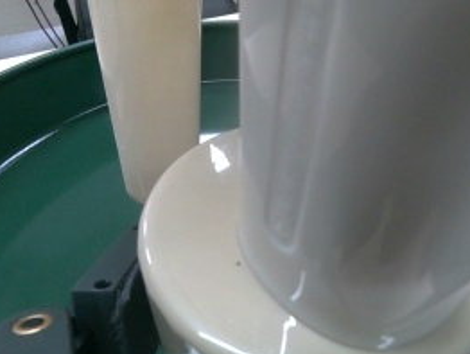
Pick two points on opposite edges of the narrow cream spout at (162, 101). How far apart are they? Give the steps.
Physical size ≈ 1.9 cm
Edge pixels: (108, 101), (198, 101)
Size in the image = 198 - 108 = 90 px
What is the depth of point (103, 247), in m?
0.194
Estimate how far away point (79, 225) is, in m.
0.203
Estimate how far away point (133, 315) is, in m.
0.072
